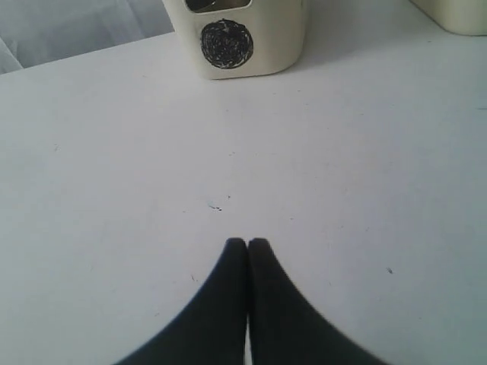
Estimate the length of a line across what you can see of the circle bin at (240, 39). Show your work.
Real size ≈ 15.4 cm
Opposite edges: (180, 39), (303, 39)
Apparent size = 303 − 180 = 123 px
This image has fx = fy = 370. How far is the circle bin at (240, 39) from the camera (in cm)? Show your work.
Distance from the camera = focal length × real size ÷ apparent size = 370 × 15.4 ÷ 123 = 46.3 cm
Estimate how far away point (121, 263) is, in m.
0.303
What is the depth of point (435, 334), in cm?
21.3
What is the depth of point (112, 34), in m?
0.743
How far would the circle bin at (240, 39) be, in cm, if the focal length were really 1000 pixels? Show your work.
Distance from the camera = focal length × real size ÷ apparent size = 1000 × 15.4 ÷ 123 = 125.2 cm
